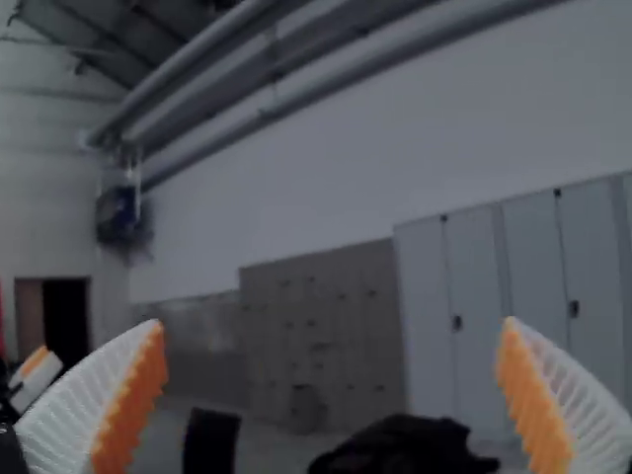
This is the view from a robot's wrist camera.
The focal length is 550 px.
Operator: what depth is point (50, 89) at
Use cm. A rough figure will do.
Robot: 651 cm
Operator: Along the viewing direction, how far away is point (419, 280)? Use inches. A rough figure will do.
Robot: 178 in
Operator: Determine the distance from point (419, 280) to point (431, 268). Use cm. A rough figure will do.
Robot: 16 cm
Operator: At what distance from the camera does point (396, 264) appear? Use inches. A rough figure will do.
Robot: 184 in
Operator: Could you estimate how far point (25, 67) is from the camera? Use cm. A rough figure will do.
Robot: 613 cm
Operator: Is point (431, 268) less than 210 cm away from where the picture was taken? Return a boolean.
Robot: false
